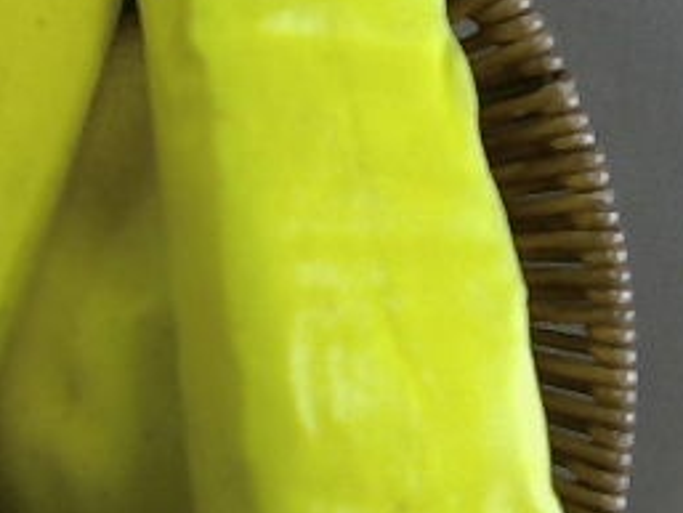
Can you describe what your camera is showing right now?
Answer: I see a blurry close-up of bright yellow, banana-like objects in a brown woven basket on a grey surface.
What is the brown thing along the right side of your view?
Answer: It is the edge of a woven wicker-style basket.
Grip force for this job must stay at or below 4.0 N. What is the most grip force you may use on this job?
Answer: 4.0 N
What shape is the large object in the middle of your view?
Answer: It is long, with flattish sides that meet along an angled edge.
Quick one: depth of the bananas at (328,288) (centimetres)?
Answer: around 11.9 cm
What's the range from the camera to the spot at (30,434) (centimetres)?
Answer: around 15.4 cm
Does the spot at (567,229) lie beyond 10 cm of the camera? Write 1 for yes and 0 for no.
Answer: 1
